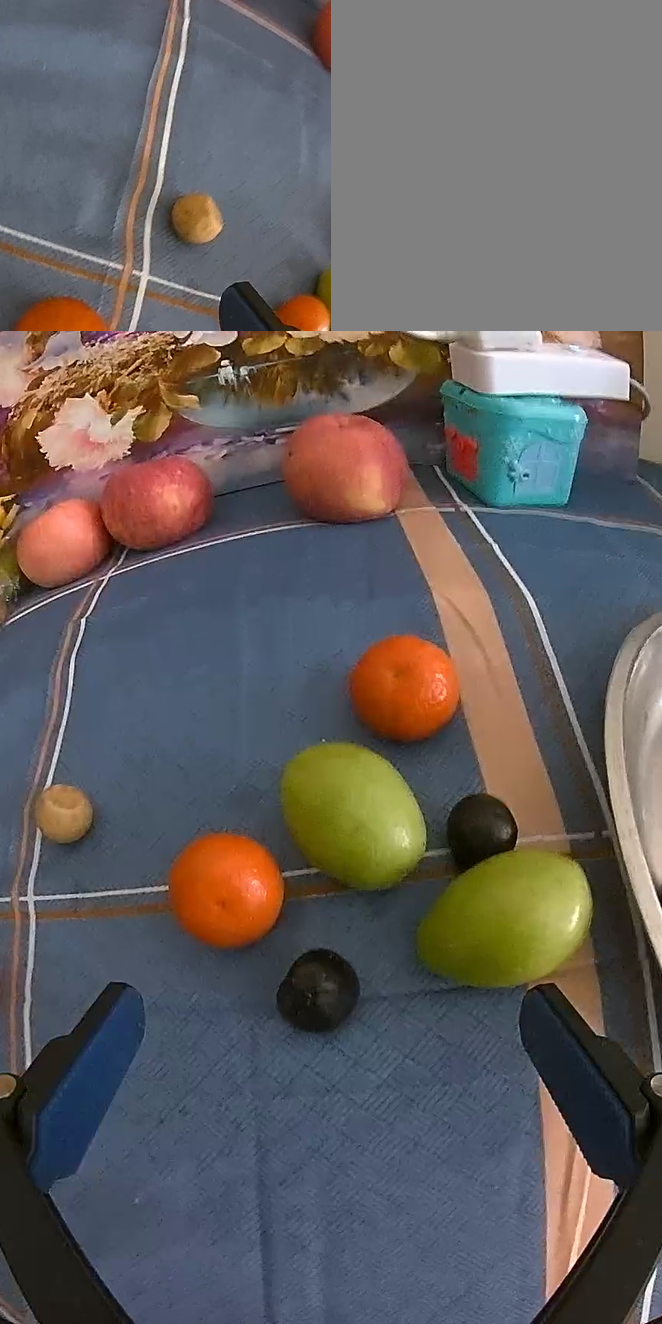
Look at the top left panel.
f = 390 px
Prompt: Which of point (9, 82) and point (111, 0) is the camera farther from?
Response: point (111, 0)

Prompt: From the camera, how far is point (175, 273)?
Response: 191 millimeters

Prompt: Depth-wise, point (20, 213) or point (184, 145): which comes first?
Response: point (20, 213)

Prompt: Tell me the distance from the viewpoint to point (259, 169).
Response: 243 millimeters

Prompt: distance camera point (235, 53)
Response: 273 millimeters

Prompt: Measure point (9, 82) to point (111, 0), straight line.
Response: 98 millimeters

